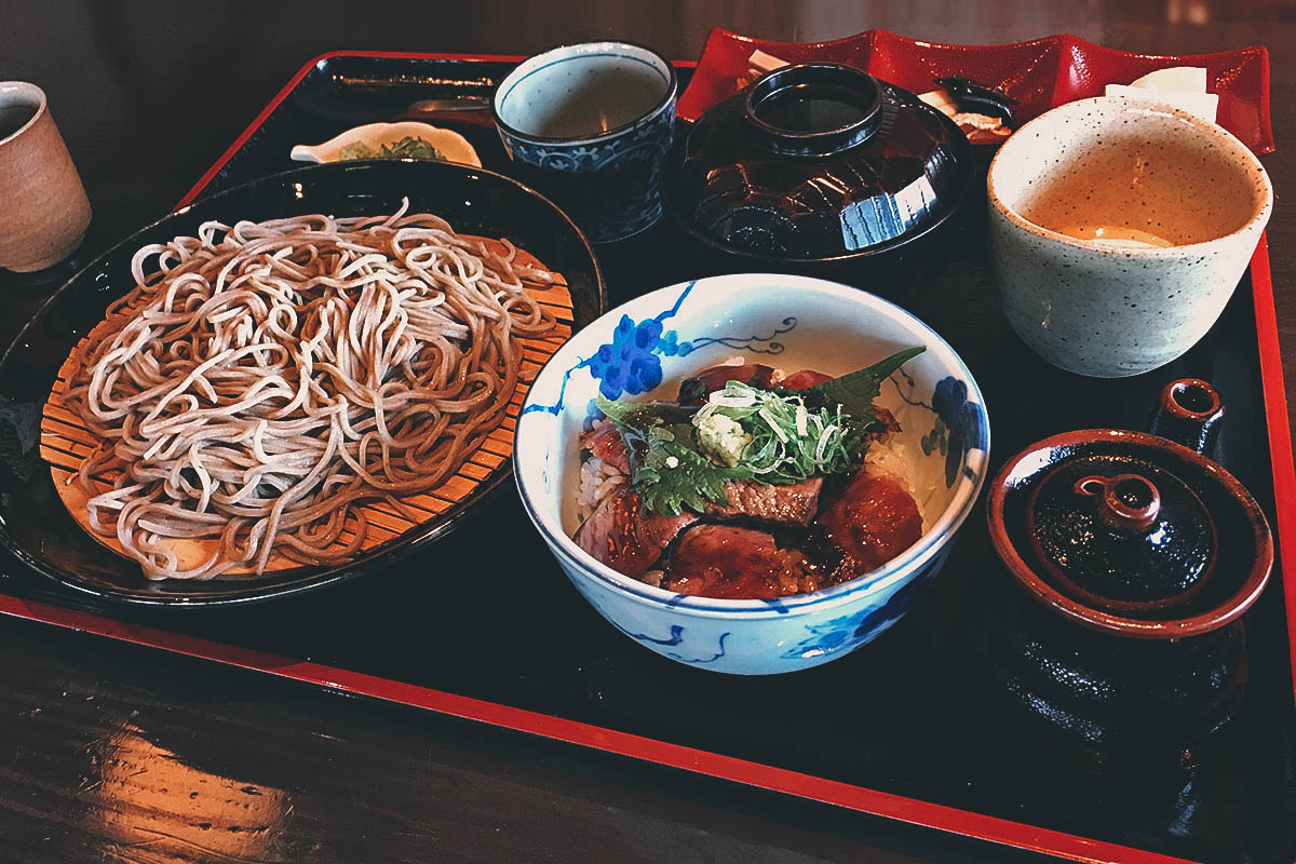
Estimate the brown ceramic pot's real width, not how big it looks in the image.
7.3 cm or so.
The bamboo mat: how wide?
Close to 17.1 cm.
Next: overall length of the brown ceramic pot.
It's about 10.3 cm long.
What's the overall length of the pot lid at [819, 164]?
Roughly 10.8 cm at its longest.
